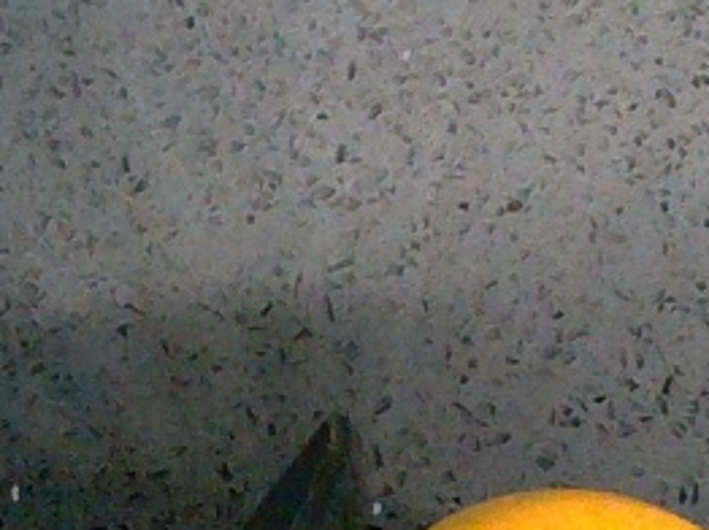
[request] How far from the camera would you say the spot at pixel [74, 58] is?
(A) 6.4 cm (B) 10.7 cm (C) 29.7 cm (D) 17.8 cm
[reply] D
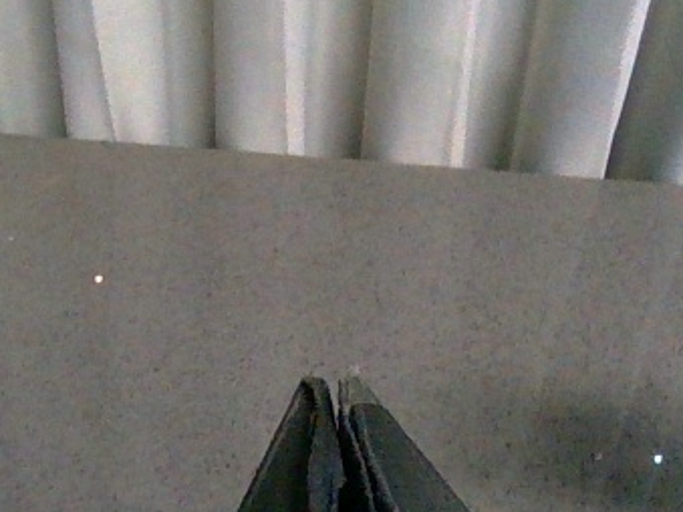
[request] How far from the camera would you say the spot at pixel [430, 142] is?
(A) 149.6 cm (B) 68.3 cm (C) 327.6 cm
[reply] B
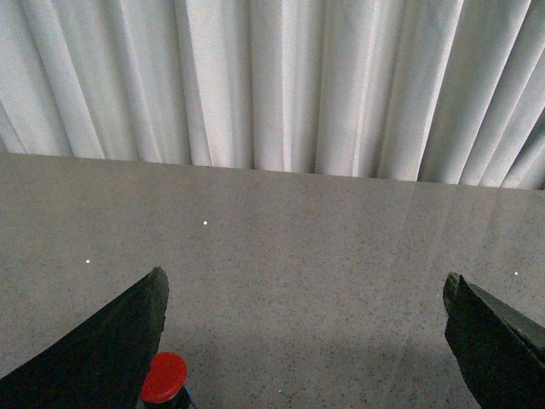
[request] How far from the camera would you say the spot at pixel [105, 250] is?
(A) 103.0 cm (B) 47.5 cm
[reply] B
